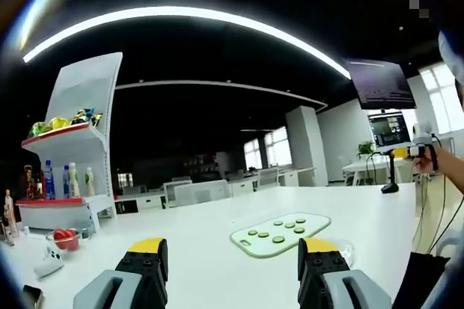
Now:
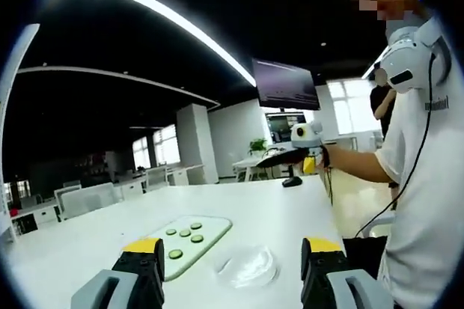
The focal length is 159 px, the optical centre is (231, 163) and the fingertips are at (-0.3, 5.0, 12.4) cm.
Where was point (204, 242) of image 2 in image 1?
[305, 233]
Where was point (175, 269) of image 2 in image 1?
[276, 250]
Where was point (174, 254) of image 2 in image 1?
[277, 239]
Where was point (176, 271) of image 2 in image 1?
[277, 251]
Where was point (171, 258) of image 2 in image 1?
[274, 242]
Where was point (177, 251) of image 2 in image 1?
[280, 237]
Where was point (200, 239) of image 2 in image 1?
[301, 230]
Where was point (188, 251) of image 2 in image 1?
[289, 238]
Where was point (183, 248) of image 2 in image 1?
[286, 236]
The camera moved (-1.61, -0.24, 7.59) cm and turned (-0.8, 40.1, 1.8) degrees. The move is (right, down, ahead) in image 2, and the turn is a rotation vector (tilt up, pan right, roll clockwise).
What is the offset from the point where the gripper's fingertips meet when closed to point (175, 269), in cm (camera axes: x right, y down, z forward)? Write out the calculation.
Same point in image 1: (276, 250)
Lens distortion: too large to triangulate
Estimated depth ≈ 22.9 cm
Right of the camera ≈ -10.3 cm
Down from the camera ≈ 19.6 cm
Offset = (right, down, depth) - fingertips = (-10.3, 19.6, 22.9) - (-0.3, 5.0, 12.4) = (-10.0, 14.6, 10.5) cm
Between the fingers? no
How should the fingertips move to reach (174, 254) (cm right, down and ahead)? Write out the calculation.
Same point in image 1: (277, 239)
Lens distortion: too large to triangulate
Estimated depth ≈ 27.7 cm
Right of the camera ≈ -12.0 cm
Down from the camera ≈ 19.1 cm
Offset = (right, down, depth) - fingertips = (-12.0, 19.1, 27.7) - (-0.3, 5.0, 12.4) = (-11.7, 14.1, 15.3) cm
Between the fingers? no
